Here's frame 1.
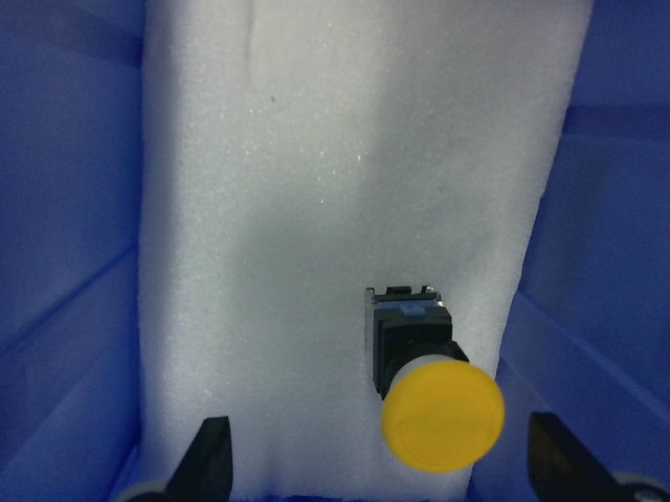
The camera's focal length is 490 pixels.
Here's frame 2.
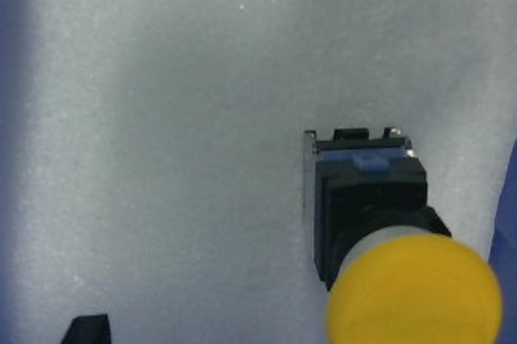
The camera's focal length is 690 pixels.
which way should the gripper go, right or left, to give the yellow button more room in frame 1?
left
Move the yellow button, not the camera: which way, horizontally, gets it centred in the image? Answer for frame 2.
left
